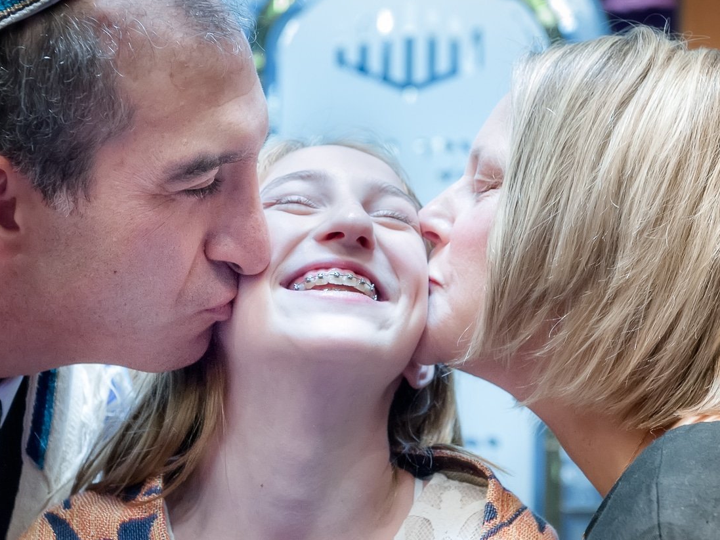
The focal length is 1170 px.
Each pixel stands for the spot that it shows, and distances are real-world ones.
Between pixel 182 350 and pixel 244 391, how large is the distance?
102 millimetres

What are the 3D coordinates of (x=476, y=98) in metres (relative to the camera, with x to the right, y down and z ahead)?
(0.29, -0.43, 2.93)

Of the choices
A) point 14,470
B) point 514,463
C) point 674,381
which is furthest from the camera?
point 514,463

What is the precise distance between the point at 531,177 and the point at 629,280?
19 cm

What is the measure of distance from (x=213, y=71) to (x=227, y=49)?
0.04 metres

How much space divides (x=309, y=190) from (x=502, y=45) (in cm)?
142

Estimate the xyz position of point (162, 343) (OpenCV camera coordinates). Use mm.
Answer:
(-266, 99, 1566)

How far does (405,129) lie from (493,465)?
141 centimetres

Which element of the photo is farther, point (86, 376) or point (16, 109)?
point (86, 376)

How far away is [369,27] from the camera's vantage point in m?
2.94

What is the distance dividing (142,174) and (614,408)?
2.14ft

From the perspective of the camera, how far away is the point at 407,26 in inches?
116

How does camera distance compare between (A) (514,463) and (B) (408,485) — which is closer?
(B) (408,485)

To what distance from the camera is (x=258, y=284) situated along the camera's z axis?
5.14 feet

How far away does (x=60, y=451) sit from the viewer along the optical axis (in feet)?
5.78

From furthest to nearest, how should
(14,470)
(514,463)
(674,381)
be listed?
(514,463)
(14,470)
(674,381)

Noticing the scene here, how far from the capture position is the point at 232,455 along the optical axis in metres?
1.61

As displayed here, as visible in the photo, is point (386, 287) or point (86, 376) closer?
point (386, 287)

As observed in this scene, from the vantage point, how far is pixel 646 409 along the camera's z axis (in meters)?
1.42

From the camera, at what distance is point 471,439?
2840 mm

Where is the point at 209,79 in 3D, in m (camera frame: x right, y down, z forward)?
(-0.19, -0.24, 1.47)

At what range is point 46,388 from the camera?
1.79 metres

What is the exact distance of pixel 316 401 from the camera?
152cm
